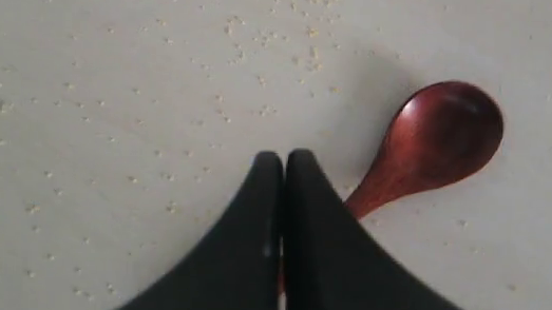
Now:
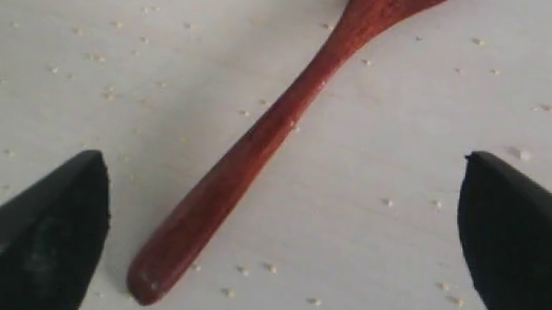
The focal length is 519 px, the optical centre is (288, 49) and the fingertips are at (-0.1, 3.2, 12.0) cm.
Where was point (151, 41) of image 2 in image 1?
[211, 172]
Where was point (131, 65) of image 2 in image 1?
[192, 187]
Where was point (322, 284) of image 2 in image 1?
out of view
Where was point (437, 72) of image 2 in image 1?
[429, 241]
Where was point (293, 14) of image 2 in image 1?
[323, 173]
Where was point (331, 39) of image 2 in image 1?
[351, 198]
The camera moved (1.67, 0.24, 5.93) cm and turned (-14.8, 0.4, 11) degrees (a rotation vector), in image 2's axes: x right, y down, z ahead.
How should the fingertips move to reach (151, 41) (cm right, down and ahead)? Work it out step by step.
Same point in image 1: (211, 172)
Lens distortion: small
Without the rotation = (211, 172) rotated by (14.8, -0.4, -11) degrees = (221, 49)
Disparity in x = 221 − 151 = 70 px
Pixels from centre = 221 − 288 = -67 px
Depth = (focal length × move right − pixels from centre × move ahead) ÷ disparity = (519 × 1.67 − (-67) × 5.93) ÷ 70 = (866.73 − (-397.31)) ÷ 70 = 1264.04 ÷ 70 = 18.1 cm
Right of the camera = (x − centre x) × depth ÷ focal length = (151 − 288) × 18.1 ÷ 519 = -4.8 cm
Down from the camera = (y − centre y) × depth ÷ focal length = (41 − 49) × 18.1 ÷ 519 = -0.3 cm
From the fingertips = (right, down, depth) − fingertips = (-4.8, -0.3, 18.1) − (-0.1, 3.2, 12.0) = (-4.7, -3.5, 6.1) cm
Between the fingers? no
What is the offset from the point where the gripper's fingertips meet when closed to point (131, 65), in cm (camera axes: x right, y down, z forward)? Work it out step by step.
Same point in image 1: (192, 187)
Lens distortion: small
Without the rotation = (192, 187) rotated by (14.8, -0.4, -11) degrees = (206, 66)
Disparity in x = 206 − 131 = 75 px
Pixels from centre = 206 − 288 = -82 px
Depth = (focal length × move right − pixels from centre × move ahead) ÷ disparity = (519 × 1.67 − (-82) × 5.93) ÷ 75 = (866.73 − (-486.26)) ÷ 75 = 1352.99 ÷ 75 = 18.0 cm
Right of the camera = (x − centre x) × depth ÷ focal length = (131 − 288) × 18.0 ÷ 519 = -5.4 cm
Down from the camera = (y − centre y) × depth ÷ focal length = (65 − 49) × 18.0 ÷ 519 = 0.6 cm
From the fingertips = (right, down, depth) − fingertips = (-5.4, 0.6, 18.0) − (-0.1, 3.2, 12.0) = (-5.3, -2.6, 6.0) cm
Between the fingers? no
